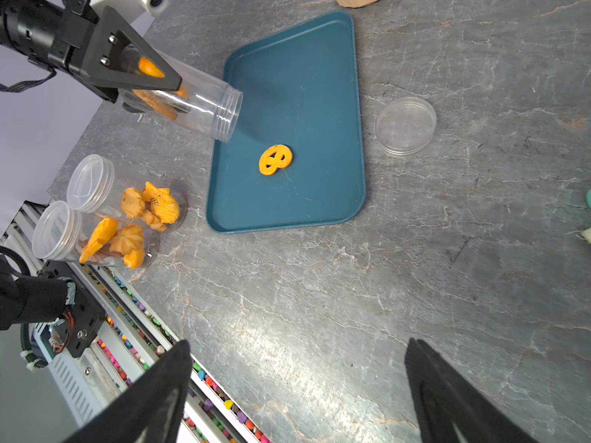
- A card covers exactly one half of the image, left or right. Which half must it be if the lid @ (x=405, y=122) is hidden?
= right
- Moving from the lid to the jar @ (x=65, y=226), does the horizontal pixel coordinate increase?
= no
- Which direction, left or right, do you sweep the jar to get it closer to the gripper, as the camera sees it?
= right
